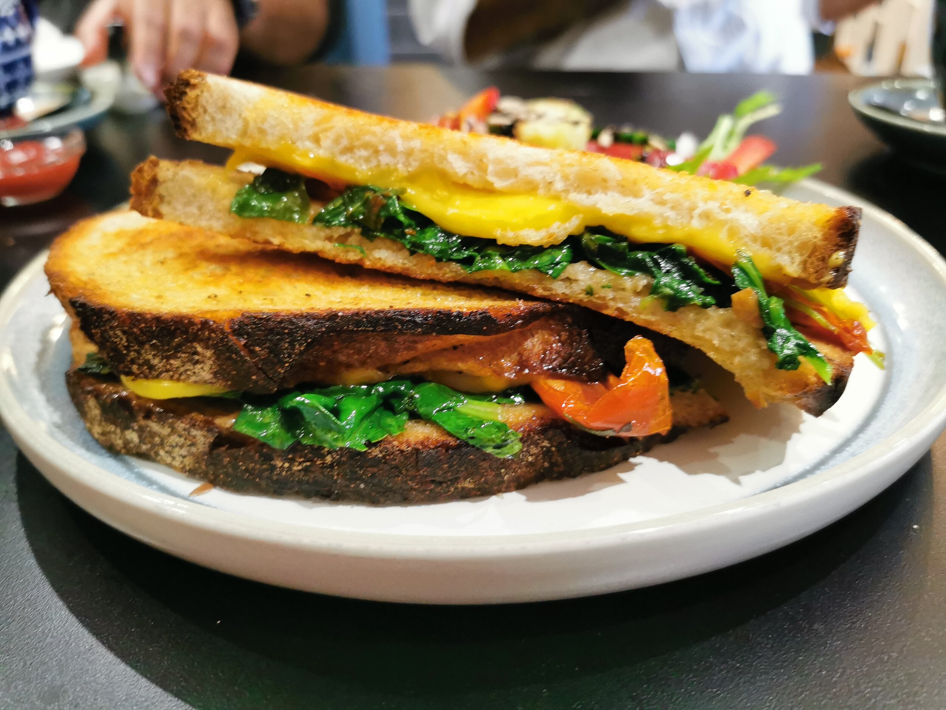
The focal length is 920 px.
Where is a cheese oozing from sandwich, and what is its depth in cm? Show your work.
Location: (503, 209)
Opposite edges: (231, 156), (780, 270)
Size in pixels = sqrt((780 - 231)**2 + (270 - 156)**2) = 561 px
Physical size ~ 10.7 cm
Distance from the camera = focal length * physical size / size in pixels = 920 * 10.7 / 561 = 17.5 cm
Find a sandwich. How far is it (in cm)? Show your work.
Location: (529, 229)
Opposite edges: (148, 161), (869, 320)
Size in pixels = sqrt((869 - 148)**2 + (320 - 161)**2) = 738 px
Physical size ~ 14.1 cm
Distance from the camera = focal length * physical size / size in pixels = 920 * 14.1 / 738 = 17.6 cm
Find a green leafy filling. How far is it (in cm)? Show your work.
Location: (553, 260)
Opposite edges: (231, 208), (780, 298)
Size in pixels = sqrt((780 - 231)**2 + (298 - 208)**2) = 556 px
Physical size ~ 10.5 cm
Distance from the camera = focal length * physical size / size in pixels = 920 * 10.5 / 556 = 17.4 cm
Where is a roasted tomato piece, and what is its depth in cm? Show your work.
Location: (617, 397)
Opposite edges: (547, 405), (669, 390)
Size in pixels = sqrt((669 - 547)**2 + (405 - 390)**2) = 123 px
Physical size ~ 2.2 cm
Distance from the camera = focal length * physical size / size in pixels = 920 * 2.2 / 123 = 16.5 cm
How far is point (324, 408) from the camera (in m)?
0.169
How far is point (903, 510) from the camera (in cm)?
16.2
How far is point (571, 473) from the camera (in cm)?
17.1
